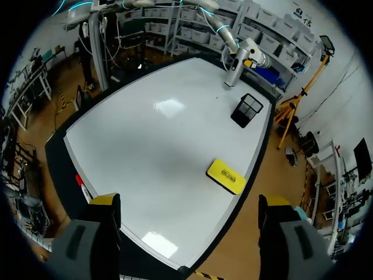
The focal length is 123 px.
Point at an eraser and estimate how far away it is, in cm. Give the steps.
Position in the image: (225, 176)
Endpoints: (221, 186), (232, 168)
Apparent size = √((232 - 221)² + (186 - 168)²) = 21 px
Real size ≈ 5.5 cm
Depth = focal length · real size / apparent size = 123 · 5.5 / 21 = 32.2 cm
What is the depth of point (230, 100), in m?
0.51
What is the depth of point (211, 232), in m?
0.24
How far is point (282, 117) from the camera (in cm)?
151.1
